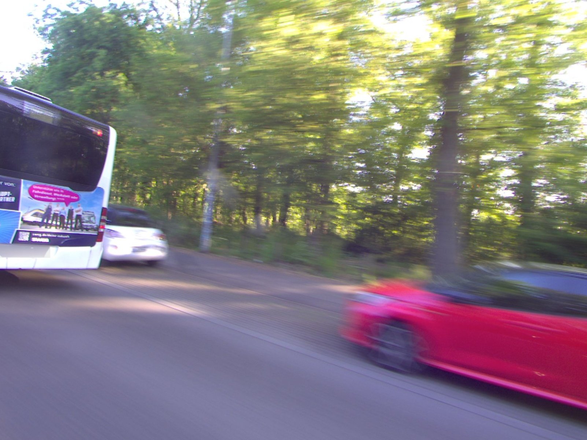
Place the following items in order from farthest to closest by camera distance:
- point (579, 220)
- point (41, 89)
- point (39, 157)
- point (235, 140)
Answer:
1. point (235, 140)
2. point (579, 220)
3. point (41, 89)
4. point (39, 157)

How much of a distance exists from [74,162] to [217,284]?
4.01m

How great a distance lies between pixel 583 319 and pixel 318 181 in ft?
29.3

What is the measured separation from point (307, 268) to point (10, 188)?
7.63 metres

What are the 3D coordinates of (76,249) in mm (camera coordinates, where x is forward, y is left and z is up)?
(5421, 3201, -417)

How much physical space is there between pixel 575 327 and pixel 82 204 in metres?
6.37

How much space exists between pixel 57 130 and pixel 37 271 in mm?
1879

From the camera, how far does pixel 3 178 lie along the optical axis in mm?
4619

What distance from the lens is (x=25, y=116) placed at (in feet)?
15.5

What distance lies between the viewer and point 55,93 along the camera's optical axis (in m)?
5.38

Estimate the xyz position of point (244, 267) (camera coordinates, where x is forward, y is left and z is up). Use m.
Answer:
(10.77, 1.46, -1.38)

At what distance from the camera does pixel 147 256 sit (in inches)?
351

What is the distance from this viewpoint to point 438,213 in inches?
354

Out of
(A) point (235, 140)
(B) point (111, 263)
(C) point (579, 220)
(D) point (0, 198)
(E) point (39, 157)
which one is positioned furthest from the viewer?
(A) point (235, 140)

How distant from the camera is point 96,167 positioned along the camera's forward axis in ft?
18.2

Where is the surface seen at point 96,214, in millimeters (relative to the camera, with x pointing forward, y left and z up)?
(5665, 3040, 81)

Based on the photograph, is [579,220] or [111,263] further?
[579,220]

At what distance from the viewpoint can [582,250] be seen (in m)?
8.21

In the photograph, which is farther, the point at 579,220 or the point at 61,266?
the point at 579,220

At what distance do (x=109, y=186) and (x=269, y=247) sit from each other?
21.8ft

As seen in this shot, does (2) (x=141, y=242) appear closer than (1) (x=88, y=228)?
No

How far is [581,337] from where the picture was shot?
11.3ft

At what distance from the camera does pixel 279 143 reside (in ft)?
40.3
